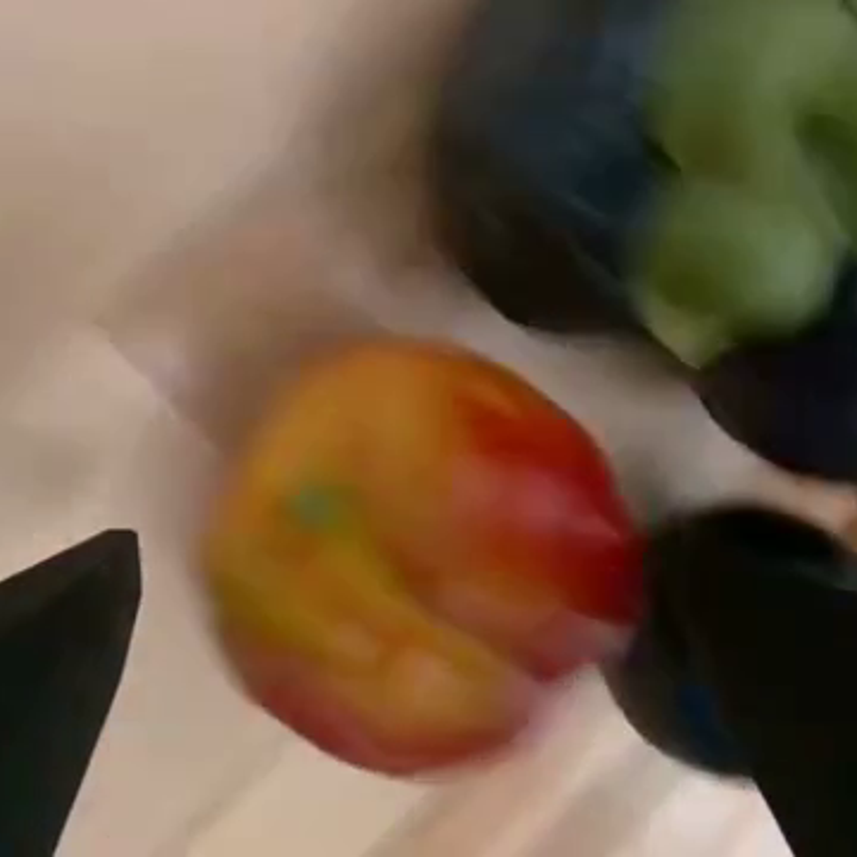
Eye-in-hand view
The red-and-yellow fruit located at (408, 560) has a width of 59 millimetres.
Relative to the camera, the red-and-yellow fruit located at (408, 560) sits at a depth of 100 millimetres.
